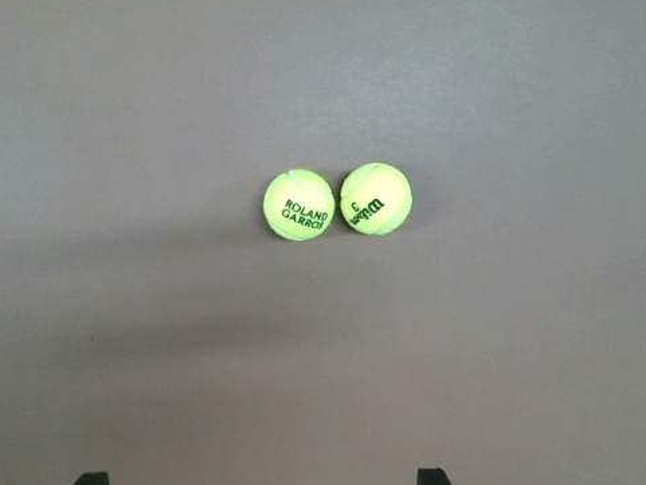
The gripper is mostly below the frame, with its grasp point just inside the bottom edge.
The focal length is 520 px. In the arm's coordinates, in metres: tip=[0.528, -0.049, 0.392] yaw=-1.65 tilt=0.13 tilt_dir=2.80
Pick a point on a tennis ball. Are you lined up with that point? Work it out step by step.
Tennis ball: at (374, 192)
Where the gripper would land: (297, 257)
Gap right in the picture ≈ 0.072 m
Gap up in the picture ≈ 0.071 m
Picture right, in the arm's axes = (cos(yaw), sin(yaw)) = (cos(-1.65), sin(-1.65)) = (-0.079, -0.997)
Picture up, in the arm's axes = (-sin(yaw), cos(yaw)) = (0.997, -0.079)
Move = gap right · picture right + gap up · picture up = 0.072 · (-0.079, -0.997) + 0.071 · (0.997, -0.079) = (0.065, -0.077) m
Goal = tip + move = (0.528, -0.049) + (0.065, -0.077) = (0.593, -0.126) m
Length of the move = √(0.065² + (-0.077)²) = 0.101 m
Lined up (within 0.02 m)? 0.101 ≥ 0.02, so no
